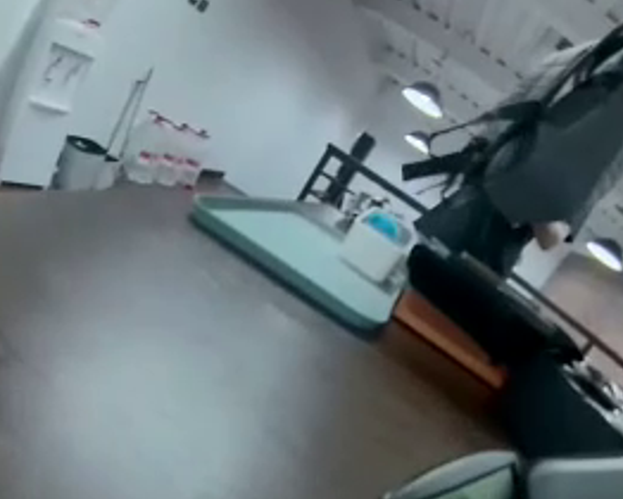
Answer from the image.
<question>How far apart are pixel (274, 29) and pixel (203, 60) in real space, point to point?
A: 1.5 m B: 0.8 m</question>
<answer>B</answer>
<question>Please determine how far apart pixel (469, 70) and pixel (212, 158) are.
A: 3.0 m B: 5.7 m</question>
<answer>A</answer>
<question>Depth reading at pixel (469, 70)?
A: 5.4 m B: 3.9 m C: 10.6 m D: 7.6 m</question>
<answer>B</answer>
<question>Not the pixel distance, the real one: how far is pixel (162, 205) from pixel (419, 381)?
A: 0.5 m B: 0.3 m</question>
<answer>B</answer>
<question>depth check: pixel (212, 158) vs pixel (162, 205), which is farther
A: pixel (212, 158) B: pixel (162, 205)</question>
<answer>A</answer>
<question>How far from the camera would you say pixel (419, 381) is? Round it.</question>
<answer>0.3 m</answer>
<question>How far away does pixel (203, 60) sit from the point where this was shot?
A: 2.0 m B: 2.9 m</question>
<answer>B</answer>
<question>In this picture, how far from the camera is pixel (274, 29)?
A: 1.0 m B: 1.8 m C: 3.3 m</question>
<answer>C</answer>
